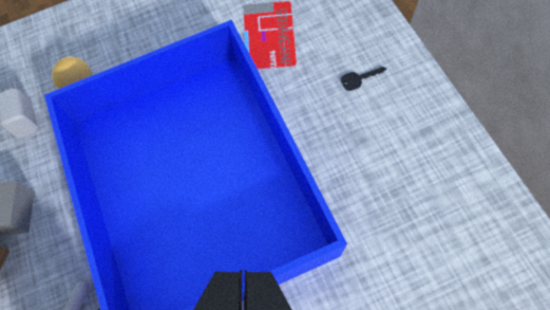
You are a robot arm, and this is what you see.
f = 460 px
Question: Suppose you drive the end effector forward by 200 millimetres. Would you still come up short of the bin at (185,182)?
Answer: yes

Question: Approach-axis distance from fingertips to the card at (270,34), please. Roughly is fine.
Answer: 40 centimetres in the pointing direction.

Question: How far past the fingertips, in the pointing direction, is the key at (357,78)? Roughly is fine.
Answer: About 35 centimetres along the axis.

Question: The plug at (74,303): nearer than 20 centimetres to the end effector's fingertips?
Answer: no

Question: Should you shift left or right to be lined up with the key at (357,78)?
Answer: Right, that's it.

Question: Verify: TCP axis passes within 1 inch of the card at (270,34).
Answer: no

